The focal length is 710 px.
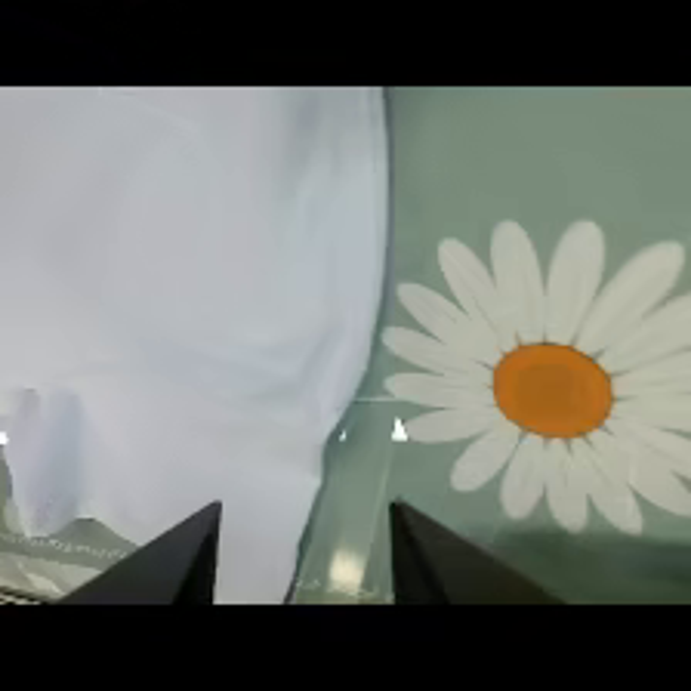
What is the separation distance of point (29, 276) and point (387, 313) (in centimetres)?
18.2

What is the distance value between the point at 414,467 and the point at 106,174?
168mm

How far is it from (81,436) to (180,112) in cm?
20.3

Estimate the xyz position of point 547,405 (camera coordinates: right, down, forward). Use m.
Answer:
(0.083, 0.007, 0.237)

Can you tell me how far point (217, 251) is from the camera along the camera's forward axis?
27.2cm

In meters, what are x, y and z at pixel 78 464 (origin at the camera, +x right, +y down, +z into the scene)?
(-0.125, 0.045, 0.402)

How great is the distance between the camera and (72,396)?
1.222 ft

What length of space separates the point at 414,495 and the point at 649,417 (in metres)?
0.10

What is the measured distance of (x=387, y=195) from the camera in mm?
226

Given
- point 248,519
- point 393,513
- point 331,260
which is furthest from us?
point 248,519

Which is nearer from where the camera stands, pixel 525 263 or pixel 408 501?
pixel 525 263

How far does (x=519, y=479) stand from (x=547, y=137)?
122 millimetres

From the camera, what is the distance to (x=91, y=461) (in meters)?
0.40

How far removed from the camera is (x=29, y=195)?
0.31 m

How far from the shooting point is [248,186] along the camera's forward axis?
24.9cm

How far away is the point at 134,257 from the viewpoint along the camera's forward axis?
29.6 cm

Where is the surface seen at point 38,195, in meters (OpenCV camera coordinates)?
(-0.112, -0.081, 0.303)

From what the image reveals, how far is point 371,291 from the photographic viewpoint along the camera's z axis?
9.72 inches

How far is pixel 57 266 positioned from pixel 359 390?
152mm

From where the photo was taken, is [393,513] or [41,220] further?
[41,220]

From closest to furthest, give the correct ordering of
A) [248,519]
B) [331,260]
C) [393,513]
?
[393,513] < [331,260] < [248,519]

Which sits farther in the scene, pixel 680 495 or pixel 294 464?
pixel 294 464

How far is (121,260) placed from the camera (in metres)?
0.30
